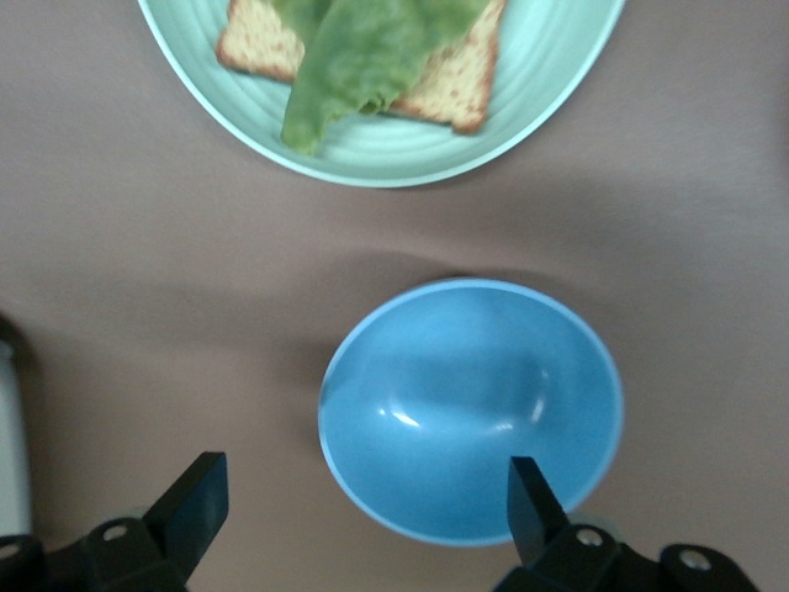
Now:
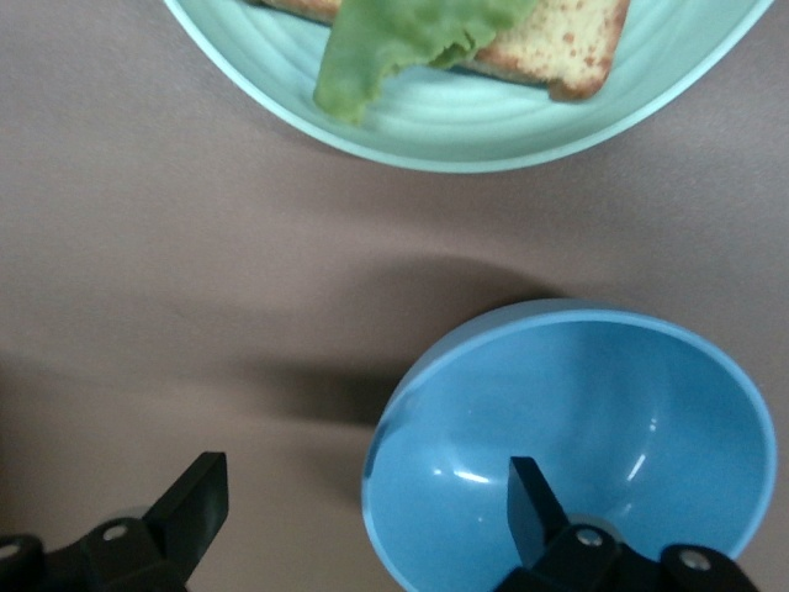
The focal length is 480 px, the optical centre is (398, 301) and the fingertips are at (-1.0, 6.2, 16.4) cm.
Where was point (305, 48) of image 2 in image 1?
[276, 102]
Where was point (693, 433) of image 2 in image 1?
[568, 378]
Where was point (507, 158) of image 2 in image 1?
[418, 176]
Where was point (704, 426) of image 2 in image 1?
[576, 375]
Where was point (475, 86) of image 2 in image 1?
[401, 126]
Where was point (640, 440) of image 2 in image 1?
[536, 388]
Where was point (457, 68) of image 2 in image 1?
[384, 114]
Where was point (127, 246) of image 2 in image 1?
[148, 247]
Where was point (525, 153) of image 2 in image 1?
[431, 172]
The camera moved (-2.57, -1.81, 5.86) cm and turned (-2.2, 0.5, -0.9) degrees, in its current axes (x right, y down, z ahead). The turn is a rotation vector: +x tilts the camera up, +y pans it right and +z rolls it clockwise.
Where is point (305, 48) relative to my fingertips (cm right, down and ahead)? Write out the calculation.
Match in image 1: (276, 102)
Lens distortion: small
Corrected for the turn = (276, 102) rotated by (2.2, -0.5, 0.9) degrees = (273, 78)
Parallax in x = 273 - 305 = -32 px
Pixels from centre = 273 - 398 = -125 px
Depth = (focal length · move right - pixels from centre · move ahead) / parallax = (480 · (-2.57) - (-125) · 5.86) / (-32) = (-1233.6 - (-732.5)) / (-32) = -501.1 / (-32) = 15.7 cm
Right of the camera = (x - centre x) · depth / focal length = (305 - 398) · 15.7 / 480 = -3.0 cm
Down from the camera = (y - centre y) · depth / focal length = (48 - 301) · 15.7 / 480 = -8.3 cm
Offset = (right, down, depth) - fingertips = (-3.0, -8.3, 15.7) - (-1.0, 6.2, 16.4) = (-2.0, -14.5, -0.7) cm
Between the fingers? no
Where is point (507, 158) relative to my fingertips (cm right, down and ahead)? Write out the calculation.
Match in image 1: (418, 176)
Lens distortion: small
Corrected for the turn = (418, 176) rotated by (2.2, -0.5, 0.9) degrees = (416, 156)
Parallax in x = 416 - 507 = -91 px
Pixels from centre = 416 - 398 = 18 px
Depth = (focal length · move right - pixels from centre · move ahead) / parallax = (480 · (-2.57) - 18 · 5.86) / (-91) = (-1233.6 - 105.48) / (-91) = -1339.08 / (-91) = 14.7 cm
Right of the camera = (x - centre x) · depth / focal length = (507 - 398) · 14.7 / 480 = 3.3 cm
Down from the camera = (y - centre y) · depth / focal length = (158 - 301) · 14.7 / 480 = -4.4 cm
Offset = (right, down, depth) - fingertips = (3.3, -4.4, 14.7) - (-1.0, 6.2, 16.4) = (4.3, -10.6, -1.7) cm
Between the fingers? no
